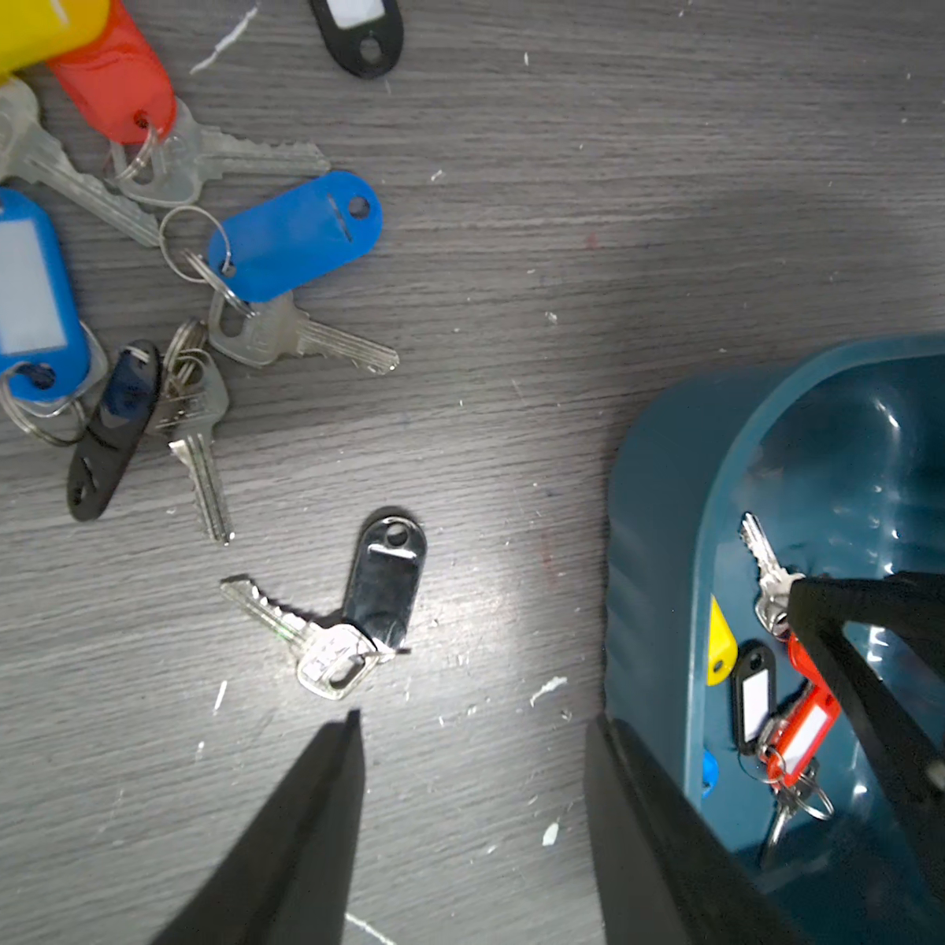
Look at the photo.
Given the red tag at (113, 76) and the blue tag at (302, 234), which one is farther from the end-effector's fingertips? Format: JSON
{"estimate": "red tag"}
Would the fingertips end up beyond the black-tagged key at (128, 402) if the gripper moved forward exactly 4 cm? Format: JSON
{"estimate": false}
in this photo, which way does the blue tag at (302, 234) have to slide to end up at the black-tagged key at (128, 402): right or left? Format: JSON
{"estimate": "left"}
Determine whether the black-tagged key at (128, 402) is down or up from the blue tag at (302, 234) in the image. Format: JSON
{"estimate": "down"}
